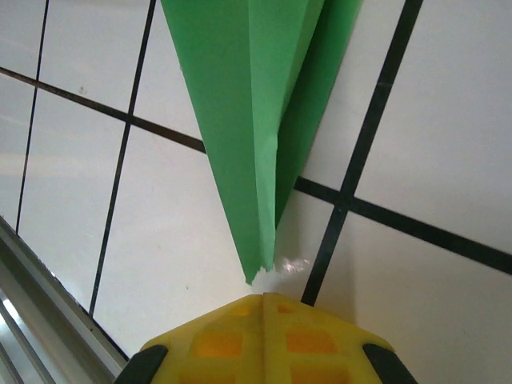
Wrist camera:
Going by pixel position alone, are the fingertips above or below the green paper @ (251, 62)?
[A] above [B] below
B
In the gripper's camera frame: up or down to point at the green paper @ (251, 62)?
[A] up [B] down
A
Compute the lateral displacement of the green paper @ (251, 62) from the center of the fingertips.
Left 0.3 cm
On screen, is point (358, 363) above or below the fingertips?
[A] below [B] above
A
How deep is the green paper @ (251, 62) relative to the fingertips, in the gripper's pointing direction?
2.9 cm
